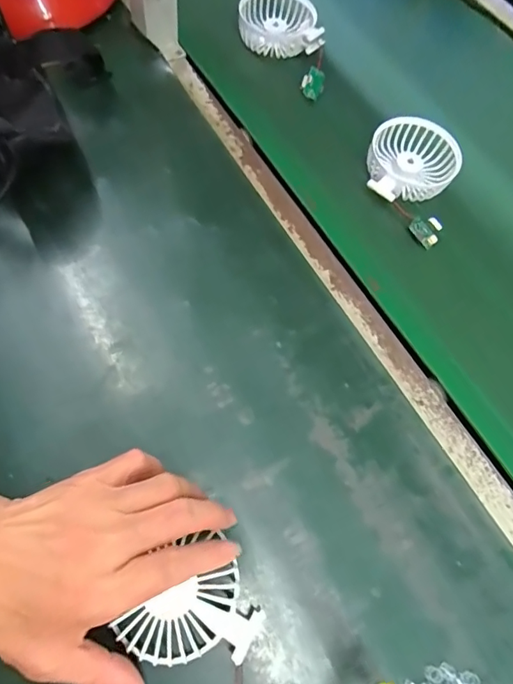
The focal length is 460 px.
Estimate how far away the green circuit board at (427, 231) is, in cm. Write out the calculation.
Edges: (407, 229), (442, 228)
Actual size ≈ 3.3 cm
Size in pixels = √((442 - 407)² + (229 - 228)²) = 35 px
Depth = focal length × actual size / size in pixels = 460 × 3.3 / 35 = 43.4 cm
